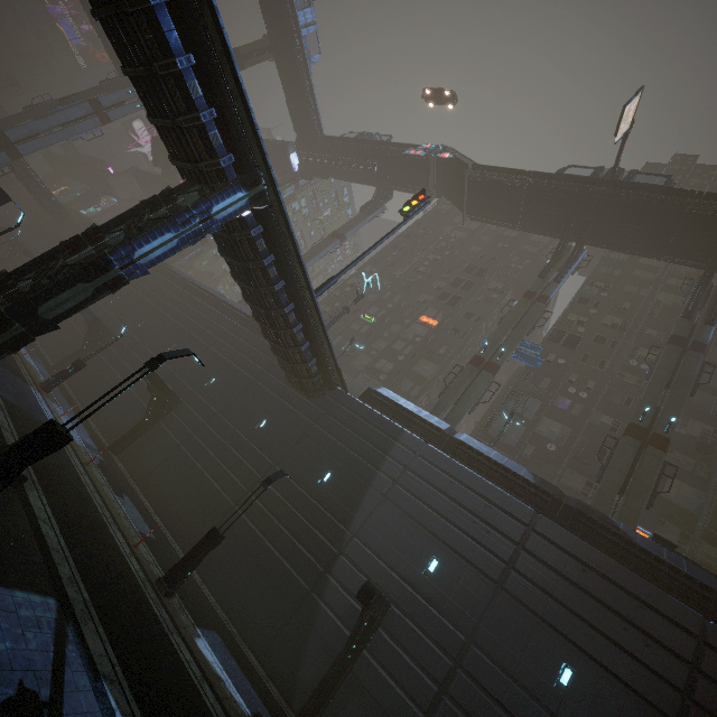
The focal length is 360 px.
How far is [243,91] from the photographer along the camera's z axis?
11086 millimetres

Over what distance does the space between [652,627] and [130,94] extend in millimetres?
57117

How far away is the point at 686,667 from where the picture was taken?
12.2 metres

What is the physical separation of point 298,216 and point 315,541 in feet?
228

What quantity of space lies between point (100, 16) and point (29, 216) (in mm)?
65944

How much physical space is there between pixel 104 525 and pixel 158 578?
2774mm

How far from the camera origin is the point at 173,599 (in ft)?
41.6

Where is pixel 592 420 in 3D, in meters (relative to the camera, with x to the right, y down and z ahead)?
(19.68, 5.24, 30.20)

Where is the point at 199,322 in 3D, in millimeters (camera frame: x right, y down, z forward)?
(-13307, -3056, 30094)

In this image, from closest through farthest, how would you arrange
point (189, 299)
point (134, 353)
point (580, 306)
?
point (134, 353) → point (189, 299) → point (580, 306)

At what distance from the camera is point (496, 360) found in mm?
27328

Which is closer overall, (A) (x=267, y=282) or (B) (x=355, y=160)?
(A) (x=267, y=282)

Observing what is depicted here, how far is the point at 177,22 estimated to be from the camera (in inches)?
393

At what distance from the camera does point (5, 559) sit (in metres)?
7.63

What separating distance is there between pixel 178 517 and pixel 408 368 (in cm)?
2460

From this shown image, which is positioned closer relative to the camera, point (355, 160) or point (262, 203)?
point (262, 203)

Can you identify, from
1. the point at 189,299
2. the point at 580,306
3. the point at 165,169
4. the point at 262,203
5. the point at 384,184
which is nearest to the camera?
the point at 262,203

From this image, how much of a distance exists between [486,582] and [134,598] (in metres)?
12.9

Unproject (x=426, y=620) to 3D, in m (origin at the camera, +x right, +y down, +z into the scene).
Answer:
(2.69, 10.39, 14.24)

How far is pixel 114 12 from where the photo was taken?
31.8 ft

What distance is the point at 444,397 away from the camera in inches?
1028

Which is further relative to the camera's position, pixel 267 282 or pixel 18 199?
pixel 18 199

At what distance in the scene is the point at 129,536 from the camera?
14.0m
